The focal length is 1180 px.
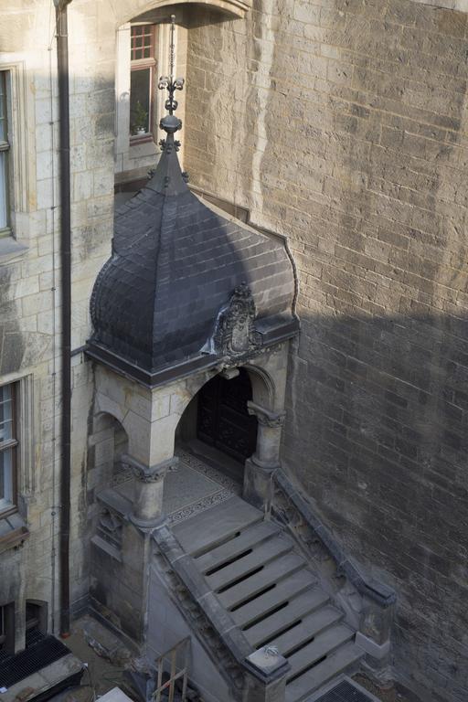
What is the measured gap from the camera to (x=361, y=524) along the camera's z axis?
1759 centimetres

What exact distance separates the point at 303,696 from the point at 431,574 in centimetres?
254

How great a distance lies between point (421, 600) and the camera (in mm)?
17109

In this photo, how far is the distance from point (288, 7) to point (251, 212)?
3024mm

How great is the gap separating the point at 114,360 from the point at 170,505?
3.54 m

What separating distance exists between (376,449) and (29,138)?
256 inches

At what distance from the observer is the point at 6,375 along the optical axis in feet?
51.4

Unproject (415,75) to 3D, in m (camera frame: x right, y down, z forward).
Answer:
(2.27, -3.45, 14.83)

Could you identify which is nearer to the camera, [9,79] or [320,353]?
[9,79]

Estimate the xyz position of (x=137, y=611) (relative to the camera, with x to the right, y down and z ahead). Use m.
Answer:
(-1.43, 3.85, 17.53)

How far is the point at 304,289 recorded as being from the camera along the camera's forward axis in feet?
56.4

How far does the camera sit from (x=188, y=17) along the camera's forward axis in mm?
17406

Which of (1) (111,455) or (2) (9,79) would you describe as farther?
(1) (111,455)

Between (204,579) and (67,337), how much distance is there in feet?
13.1

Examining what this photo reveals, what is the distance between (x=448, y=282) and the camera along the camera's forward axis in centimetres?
1530

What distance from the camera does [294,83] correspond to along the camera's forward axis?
16.2m

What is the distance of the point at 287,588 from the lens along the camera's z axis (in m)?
18.1

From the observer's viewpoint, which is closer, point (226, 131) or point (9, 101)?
point (9, 101)

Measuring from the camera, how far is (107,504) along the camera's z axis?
17.5 metres

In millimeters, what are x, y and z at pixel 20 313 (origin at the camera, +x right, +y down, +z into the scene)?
(-2798, -497, 15516)

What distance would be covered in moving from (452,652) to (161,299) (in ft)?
21.6
